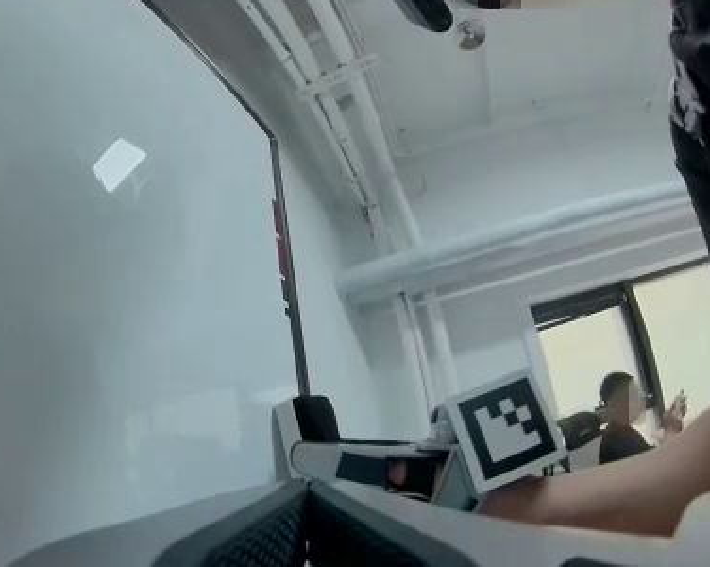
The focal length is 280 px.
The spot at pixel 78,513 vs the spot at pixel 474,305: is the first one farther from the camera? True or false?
False.
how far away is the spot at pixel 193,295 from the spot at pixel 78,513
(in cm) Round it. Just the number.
15
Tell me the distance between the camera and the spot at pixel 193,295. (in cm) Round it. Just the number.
18
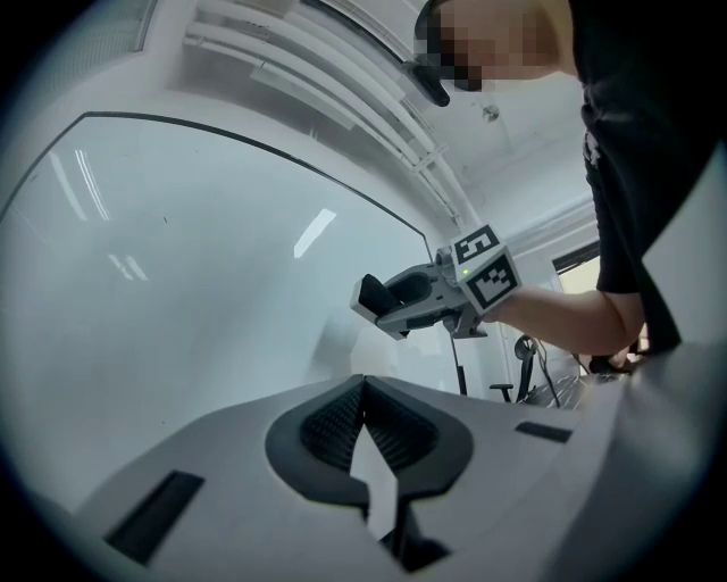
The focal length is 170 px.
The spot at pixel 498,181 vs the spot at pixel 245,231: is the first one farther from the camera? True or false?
True.
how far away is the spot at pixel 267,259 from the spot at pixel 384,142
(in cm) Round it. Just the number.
153
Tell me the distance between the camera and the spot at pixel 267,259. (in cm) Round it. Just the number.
25
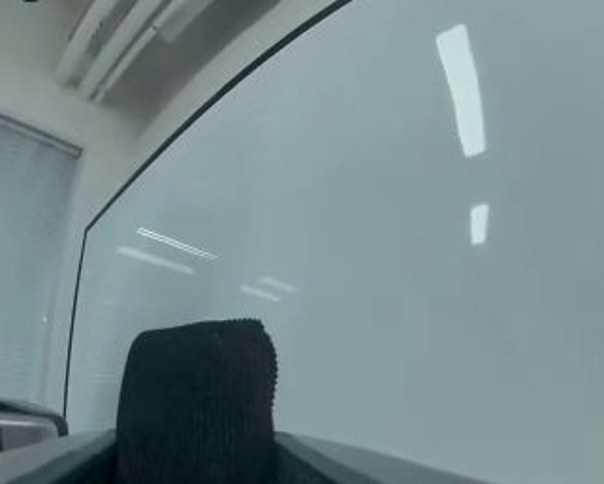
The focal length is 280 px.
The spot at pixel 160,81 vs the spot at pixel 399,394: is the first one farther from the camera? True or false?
True.
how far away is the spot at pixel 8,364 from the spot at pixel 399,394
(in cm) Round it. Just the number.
122
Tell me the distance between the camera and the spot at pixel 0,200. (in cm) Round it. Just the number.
75
